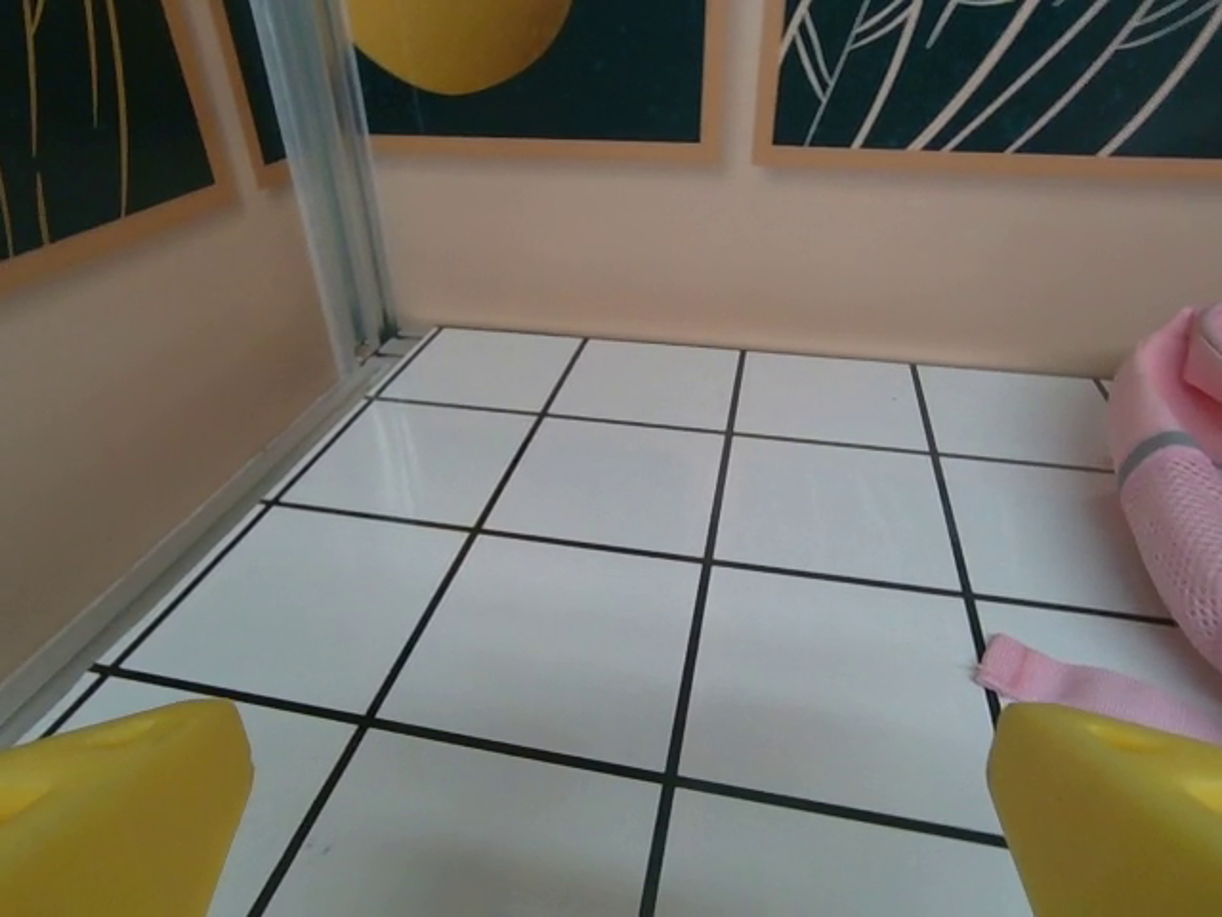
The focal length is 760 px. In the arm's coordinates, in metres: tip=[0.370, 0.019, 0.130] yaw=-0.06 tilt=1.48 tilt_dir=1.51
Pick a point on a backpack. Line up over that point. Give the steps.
Backpack: pixel (1175, 488)
Spot straight below the gripper: below the image
Gap right in the image: about 0.200 m
Gap up in the image: about 0.160 m
Image right, in the arm's axes = (cos(yaw), sin(yaw)) = (cos(-0.06), sin(-0.06)) = (0.998, -0.060)
Image up, in the arm's axes = (-sin(yaw), cos(yaw)) = (0.060, 0.998)
Move = gap right * image right + gap up * image up = 0.200 * (0.998, -0.060) + 0.160 * (0.060, 0.998) = (0.209, 0.148) m
New position = tip + move = (0.370, 0.019) + (0.209, 0.148) = (0.579, 0.167) m
Length of the move = sqrt(0.209^2 + 0.148^2) = 0.256 m
Lined up to begin with (within 0.02 m)? 0.256 >= 0.02, so no
